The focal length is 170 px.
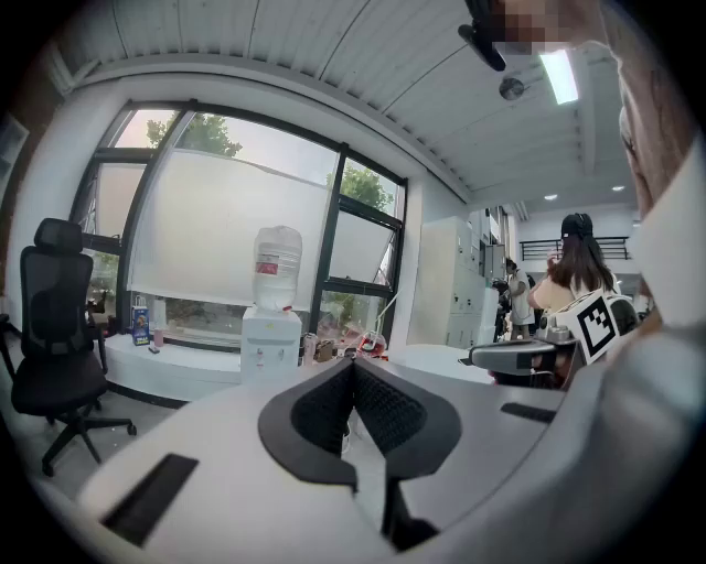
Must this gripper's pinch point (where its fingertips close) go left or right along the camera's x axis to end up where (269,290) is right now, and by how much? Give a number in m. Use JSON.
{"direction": "left", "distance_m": 0.422}

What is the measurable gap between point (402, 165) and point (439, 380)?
7.482ft

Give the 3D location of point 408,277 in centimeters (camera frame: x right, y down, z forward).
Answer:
(61.8, -2.4, 175.8)

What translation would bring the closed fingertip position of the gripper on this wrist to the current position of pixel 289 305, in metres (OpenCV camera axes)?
(-0.353, 0.093, 0.769)

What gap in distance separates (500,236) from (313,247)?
519.7 centimetres

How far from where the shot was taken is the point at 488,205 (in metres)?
2.05

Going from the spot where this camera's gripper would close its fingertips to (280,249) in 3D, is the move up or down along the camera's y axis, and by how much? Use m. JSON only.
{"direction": "up", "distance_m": 0.205}

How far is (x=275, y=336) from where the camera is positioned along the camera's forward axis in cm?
76.2

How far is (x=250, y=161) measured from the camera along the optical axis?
1.15 meters

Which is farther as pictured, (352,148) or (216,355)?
(352,148)

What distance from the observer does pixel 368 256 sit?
1816mm

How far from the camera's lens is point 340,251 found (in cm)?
163.0

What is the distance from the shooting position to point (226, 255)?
112.1 centimetres

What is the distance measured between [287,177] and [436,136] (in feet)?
5.64

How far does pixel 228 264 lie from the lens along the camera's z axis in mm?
1134

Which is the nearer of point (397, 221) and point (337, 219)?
point (337, 219)

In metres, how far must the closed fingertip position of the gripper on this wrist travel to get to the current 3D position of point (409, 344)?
1.72

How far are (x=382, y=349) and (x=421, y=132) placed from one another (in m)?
2.42

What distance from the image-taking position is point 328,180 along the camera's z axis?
1515 millimetres

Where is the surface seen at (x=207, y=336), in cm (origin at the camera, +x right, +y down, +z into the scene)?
(-116.4, 46.5, 105.7)

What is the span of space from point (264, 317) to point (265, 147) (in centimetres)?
153.4

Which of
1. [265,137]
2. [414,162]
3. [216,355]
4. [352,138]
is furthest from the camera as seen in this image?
[414,162]

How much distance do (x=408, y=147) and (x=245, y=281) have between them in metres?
2.13

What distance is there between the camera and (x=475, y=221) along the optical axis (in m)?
2.55

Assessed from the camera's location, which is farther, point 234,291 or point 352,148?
point 352,148

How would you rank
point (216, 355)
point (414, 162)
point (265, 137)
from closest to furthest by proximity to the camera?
1. point (216, 355)
2. point (265, 137)
3. point (414, 162)

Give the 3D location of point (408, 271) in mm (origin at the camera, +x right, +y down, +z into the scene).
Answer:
(622, -85, 1770)
